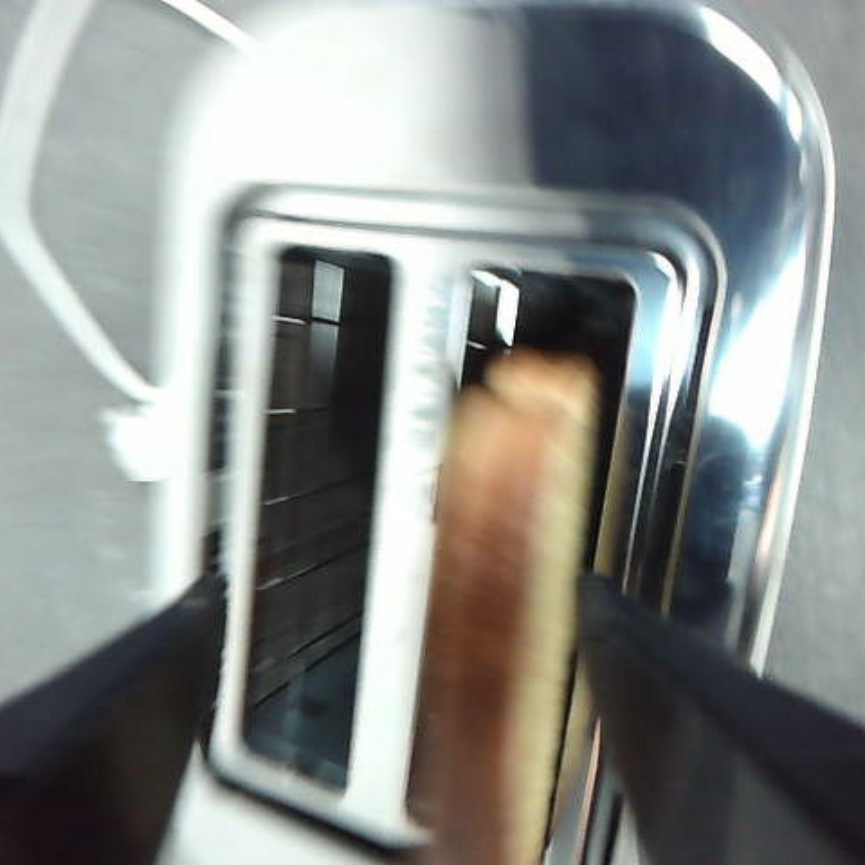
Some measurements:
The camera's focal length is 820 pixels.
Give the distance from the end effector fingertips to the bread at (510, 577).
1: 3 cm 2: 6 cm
2
